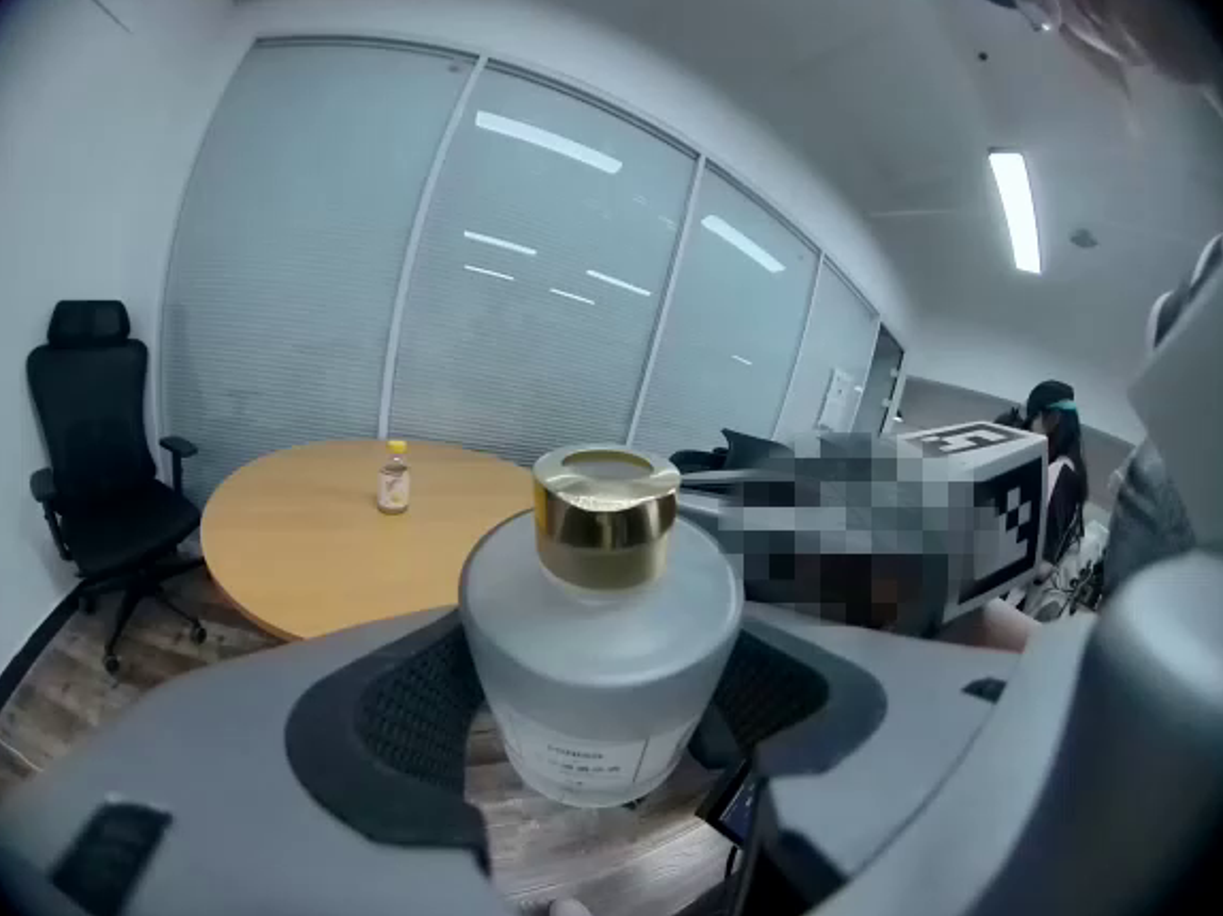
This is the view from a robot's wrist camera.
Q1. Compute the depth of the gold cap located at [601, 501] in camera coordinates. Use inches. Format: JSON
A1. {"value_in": 2}

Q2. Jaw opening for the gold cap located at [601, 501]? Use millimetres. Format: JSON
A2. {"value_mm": 24}

